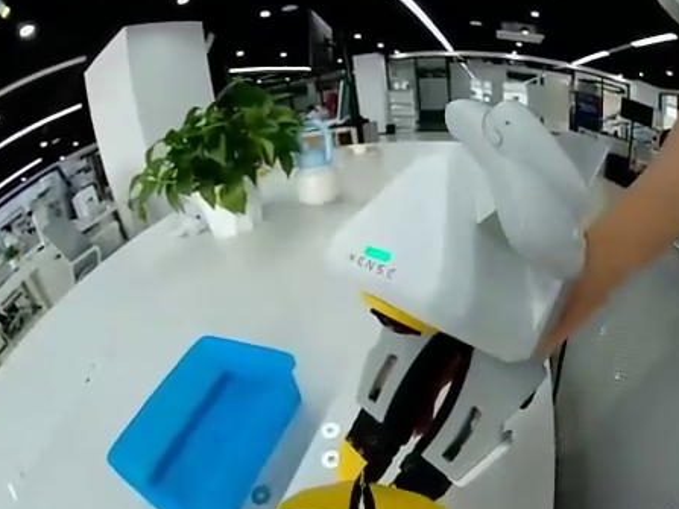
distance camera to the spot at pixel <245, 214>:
69.1 cm
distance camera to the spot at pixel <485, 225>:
7.7 cm
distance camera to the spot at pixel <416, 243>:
8.2 cm
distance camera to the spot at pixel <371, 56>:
524.1 cm
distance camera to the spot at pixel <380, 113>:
569.7 cm
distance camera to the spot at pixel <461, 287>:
7.6 cm
